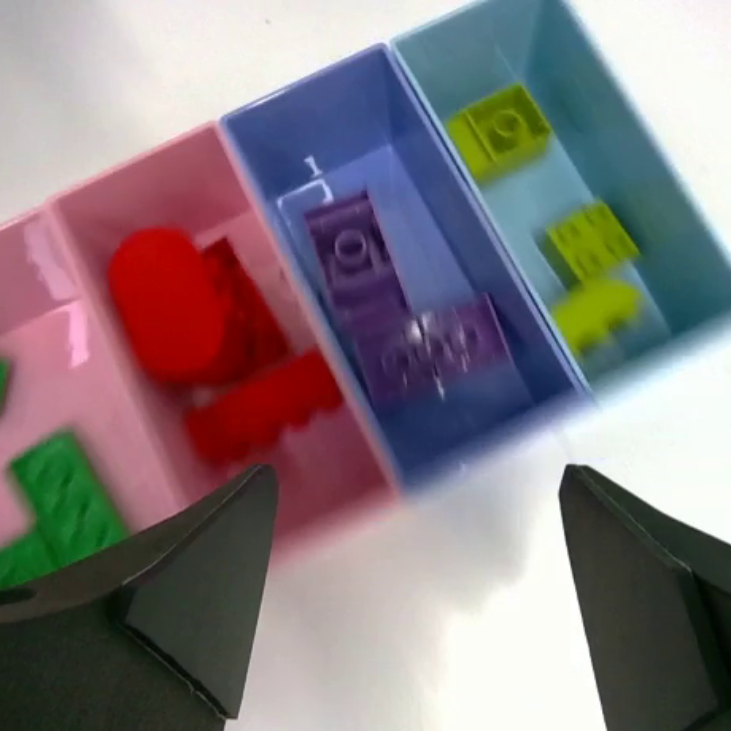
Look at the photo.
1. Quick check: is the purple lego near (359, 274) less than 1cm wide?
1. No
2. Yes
1
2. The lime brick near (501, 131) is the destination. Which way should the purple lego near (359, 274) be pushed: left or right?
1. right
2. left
1
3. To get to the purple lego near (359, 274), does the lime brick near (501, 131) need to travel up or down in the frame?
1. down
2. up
1
